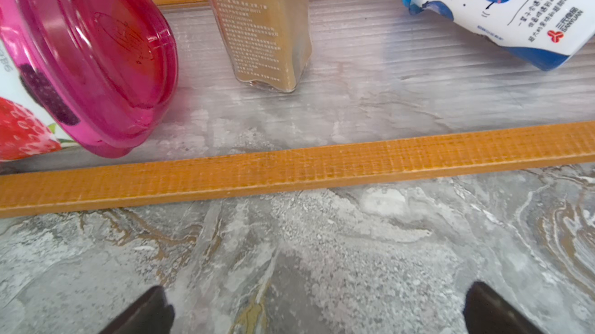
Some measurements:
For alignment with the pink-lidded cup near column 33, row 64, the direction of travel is left.
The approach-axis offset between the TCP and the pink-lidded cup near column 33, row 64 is 0.052m.
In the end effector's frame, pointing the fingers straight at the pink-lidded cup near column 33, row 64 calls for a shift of 0.110m left and 0.055m up.
